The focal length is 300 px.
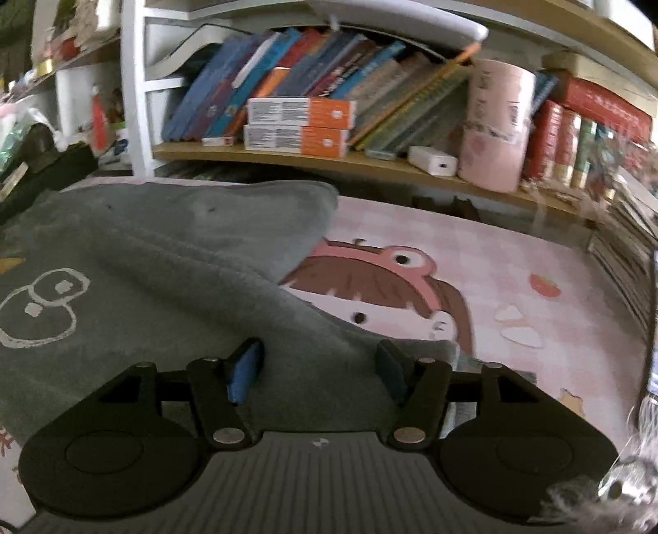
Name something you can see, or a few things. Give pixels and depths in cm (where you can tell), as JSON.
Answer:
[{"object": "white outline drawing", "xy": [37, 308]}, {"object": "bookshelf", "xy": [329, 160], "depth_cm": 39.1}]

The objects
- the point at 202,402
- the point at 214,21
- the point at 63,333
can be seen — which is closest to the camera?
the point at 202,402

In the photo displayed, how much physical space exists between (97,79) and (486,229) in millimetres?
1026

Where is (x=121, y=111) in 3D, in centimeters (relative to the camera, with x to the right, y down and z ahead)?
(-51.4, -42.7, 60.4)

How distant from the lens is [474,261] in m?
0.264

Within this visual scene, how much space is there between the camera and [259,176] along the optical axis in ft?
1.650

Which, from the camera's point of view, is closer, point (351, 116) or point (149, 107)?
point (351, 116)

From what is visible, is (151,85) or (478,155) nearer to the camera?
(478,155)

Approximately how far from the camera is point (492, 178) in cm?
31.9

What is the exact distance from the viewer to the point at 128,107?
397mm

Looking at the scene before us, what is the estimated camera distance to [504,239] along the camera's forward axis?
0.308 meters

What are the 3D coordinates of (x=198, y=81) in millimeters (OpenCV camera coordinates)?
(-211, -341, 438)

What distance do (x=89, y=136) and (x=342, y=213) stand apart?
0.675 metres

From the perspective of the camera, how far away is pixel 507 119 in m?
0.273

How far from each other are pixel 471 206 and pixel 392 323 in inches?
17.98

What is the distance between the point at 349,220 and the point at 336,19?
275 millimetres

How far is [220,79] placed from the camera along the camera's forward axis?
1.395 ft

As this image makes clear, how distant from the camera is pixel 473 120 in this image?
30.4cm
